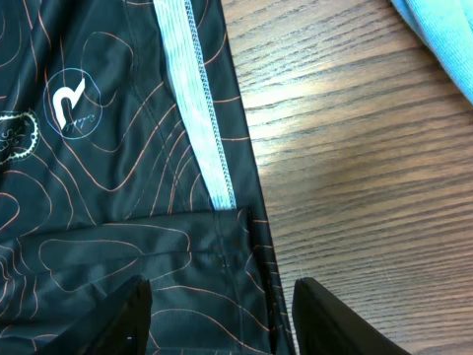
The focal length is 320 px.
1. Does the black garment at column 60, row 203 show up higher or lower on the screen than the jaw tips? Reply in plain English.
In the image, the black garment at column 60, row 203 appears higher than the jaw tips.
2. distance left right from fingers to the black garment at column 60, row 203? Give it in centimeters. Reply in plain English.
The lateral move that lines the hand up with the black garment at column 60, row 203 is 11.1 cm to the left.
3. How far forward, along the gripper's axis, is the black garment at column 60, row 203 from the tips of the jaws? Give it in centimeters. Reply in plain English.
Measured along the approach axis, the fingertips are short of the black garment at column 60, row 203 by 11.9 cm.
